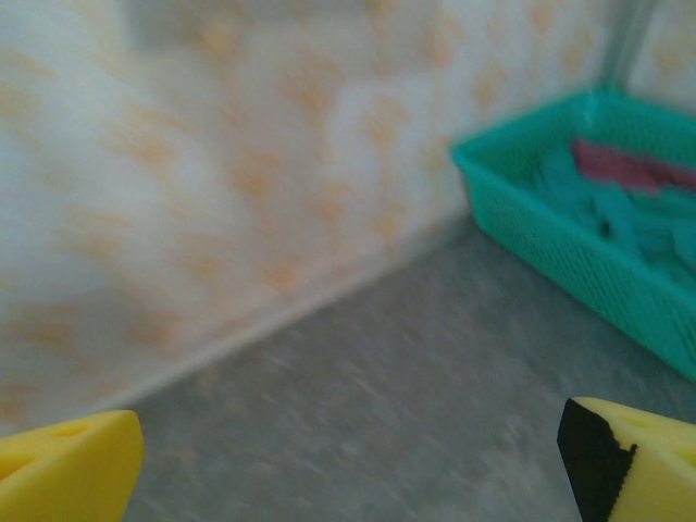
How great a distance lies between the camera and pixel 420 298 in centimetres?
47.0

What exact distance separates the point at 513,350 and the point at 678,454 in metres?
0.369

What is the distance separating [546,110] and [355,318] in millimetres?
349

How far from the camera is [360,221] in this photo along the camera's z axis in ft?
1.615

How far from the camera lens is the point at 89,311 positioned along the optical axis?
15.00 inches

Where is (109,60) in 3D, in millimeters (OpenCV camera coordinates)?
(-156, -135, 283)

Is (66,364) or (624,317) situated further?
(66,364)

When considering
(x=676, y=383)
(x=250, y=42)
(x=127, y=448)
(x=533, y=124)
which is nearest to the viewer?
(x=127, y=448)

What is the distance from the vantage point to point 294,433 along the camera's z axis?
1.228 ft

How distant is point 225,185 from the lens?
0.380 meters

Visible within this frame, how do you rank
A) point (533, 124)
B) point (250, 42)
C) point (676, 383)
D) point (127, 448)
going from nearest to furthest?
point (127, 448) < point (250, 42) < point (676, 383) < point (533, 124)

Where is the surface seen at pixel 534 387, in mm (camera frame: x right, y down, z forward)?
(173, 113, 383)

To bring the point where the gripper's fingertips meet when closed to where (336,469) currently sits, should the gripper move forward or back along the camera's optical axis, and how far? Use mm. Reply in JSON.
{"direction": "forward", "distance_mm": 256}

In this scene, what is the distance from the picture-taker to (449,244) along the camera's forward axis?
52.7 centimetres

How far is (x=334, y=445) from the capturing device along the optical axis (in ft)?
1.194

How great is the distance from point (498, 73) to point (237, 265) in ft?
1.163

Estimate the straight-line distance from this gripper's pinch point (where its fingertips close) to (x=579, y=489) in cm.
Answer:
4.9

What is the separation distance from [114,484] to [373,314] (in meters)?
0.383

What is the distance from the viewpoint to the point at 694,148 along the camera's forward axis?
471 mm

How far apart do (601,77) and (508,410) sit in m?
0.461

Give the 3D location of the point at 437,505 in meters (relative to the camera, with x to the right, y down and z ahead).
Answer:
(0.072, 0.185, 0.324)

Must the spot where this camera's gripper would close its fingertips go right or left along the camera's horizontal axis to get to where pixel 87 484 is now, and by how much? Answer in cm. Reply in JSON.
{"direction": "left", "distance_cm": 4.7}

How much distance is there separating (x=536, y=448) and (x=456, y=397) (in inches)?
2.92

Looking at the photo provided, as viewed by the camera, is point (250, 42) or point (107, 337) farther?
point (107, 337)

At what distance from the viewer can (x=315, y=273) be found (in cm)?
50.2

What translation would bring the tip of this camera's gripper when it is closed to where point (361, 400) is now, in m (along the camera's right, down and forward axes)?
(0.016, 0.092, 0.297)

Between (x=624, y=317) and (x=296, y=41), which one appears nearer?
(x=296, y=41)
